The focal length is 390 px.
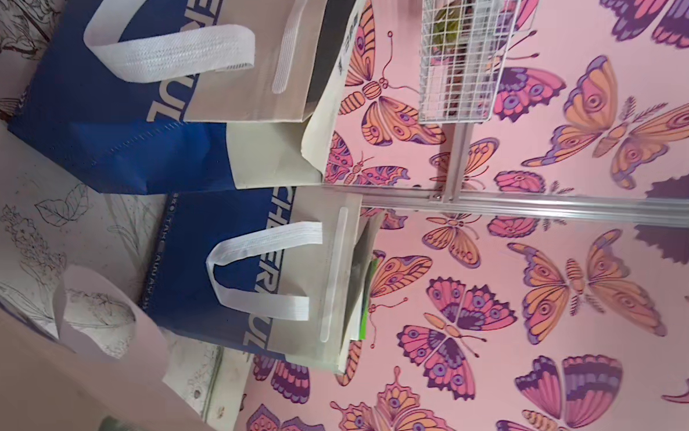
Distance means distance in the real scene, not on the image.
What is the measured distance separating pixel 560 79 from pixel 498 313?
401mm

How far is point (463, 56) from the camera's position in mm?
648

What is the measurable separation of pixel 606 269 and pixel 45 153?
95.5 centimetres

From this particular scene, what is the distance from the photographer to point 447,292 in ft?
2.893

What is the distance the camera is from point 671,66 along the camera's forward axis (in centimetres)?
69.0

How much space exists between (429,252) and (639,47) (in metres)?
0.447

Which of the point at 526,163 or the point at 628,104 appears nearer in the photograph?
the point at 628,104

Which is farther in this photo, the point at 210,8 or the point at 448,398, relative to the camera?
the point at 448,398

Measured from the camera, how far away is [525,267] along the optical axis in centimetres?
89.0

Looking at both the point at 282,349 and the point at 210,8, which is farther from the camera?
the point at 282,349

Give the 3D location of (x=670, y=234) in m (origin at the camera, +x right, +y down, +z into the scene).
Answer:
(0.595, 0.042, 0.893)

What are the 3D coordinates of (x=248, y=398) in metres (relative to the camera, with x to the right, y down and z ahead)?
(-0.215, 0.380, 0.813)

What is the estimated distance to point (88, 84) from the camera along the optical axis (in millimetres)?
287

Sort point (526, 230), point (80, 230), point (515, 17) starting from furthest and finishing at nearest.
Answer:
point (526, 230) > point (515, 17) > point (80, 230)

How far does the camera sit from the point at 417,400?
78.2cm

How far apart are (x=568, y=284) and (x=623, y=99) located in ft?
1.047

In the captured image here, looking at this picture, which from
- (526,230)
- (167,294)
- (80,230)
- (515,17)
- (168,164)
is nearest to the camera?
(168,164)

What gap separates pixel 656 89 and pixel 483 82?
25.3 centimetres

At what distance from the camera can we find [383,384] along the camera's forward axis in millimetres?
803

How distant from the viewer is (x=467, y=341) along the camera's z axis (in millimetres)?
829

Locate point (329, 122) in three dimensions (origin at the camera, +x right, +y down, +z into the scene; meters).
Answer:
(-0.014, -0.062, 0.295)

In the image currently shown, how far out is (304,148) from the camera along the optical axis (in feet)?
0.877

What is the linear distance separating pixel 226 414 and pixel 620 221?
0.860m
